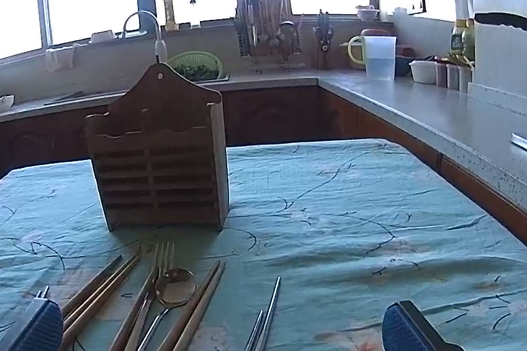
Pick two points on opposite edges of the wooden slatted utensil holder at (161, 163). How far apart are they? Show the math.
True span ≈ 19.4 cm
Edges: (151, 66), (160, 226)
Span in the image = √((160 - 151)² + (226 - 66)²) = 160 px
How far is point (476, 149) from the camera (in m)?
0.448
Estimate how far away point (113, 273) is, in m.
0.362
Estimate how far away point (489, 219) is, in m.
0.373
